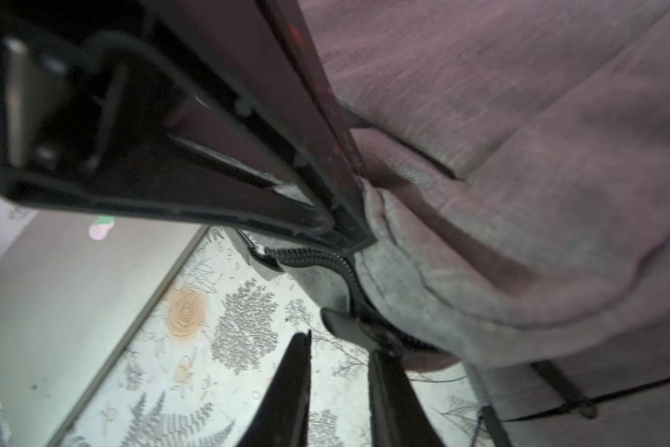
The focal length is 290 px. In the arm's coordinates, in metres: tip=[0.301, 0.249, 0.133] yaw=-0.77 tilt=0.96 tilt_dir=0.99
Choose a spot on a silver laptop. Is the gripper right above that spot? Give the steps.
Silver laptop: pixel (62, 303)
Going straight down, the gripper lands at: (384, 349)
Error right in the picture: about -0.306 m
Error up in the picture: about 0.035 m
Picture right, in the arm's axes = (cos(yaw), sin(yaw)) = (cos(-0.77), sin(-0.77)) = (0.718, -0.696)
Picture up, in the arm's axes = (-sin(yaw), cos(yaw)) = (0.696, 0.718)
Move = error right * picture right + error up * picture up = -0.306 * (0.718, -0.696) + 0.035 * (0.696, 0.718) = (-0.195, 0.238) m
Target = tip + move = (0.301, 0.249) + (-0.195, 0.238) = (0.106, 0.487) m
Distance to move = sqrt((-0.195)^2 + 0.238^2) = 0.308 m
Lined up (within 0.02 m)? 0.308 >= 0.02, so no
